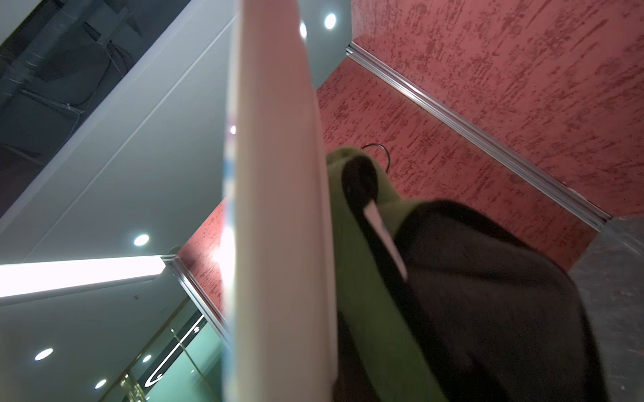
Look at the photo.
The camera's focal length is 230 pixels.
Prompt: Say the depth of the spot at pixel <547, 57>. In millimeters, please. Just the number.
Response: 459

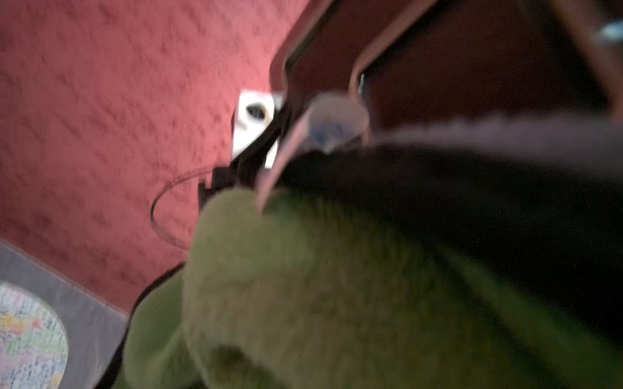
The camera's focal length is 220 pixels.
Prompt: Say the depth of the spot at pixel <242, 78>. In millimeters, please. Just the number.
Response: 578

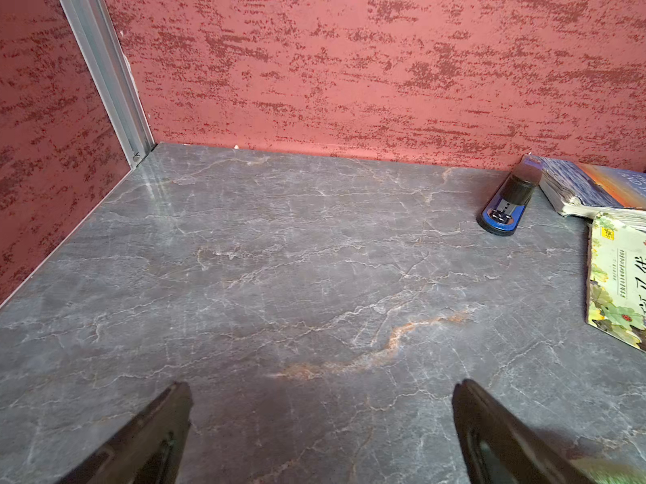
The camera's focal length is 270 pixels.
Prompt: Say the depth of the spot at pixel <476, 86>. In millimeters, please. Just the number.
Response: 376

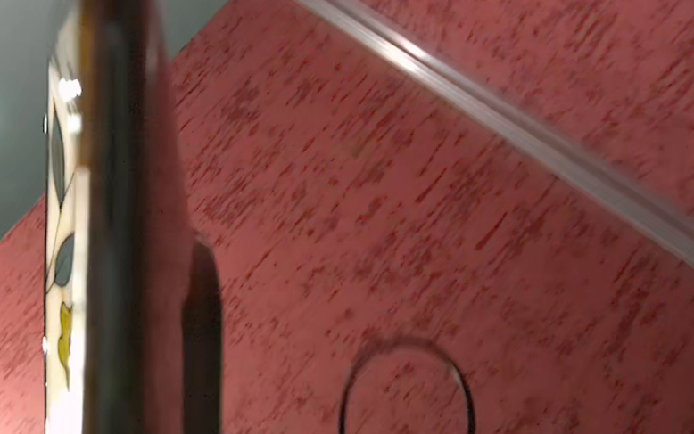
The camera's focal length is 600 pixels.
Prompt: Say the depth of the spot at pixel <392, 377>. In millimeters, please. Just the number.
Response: 799

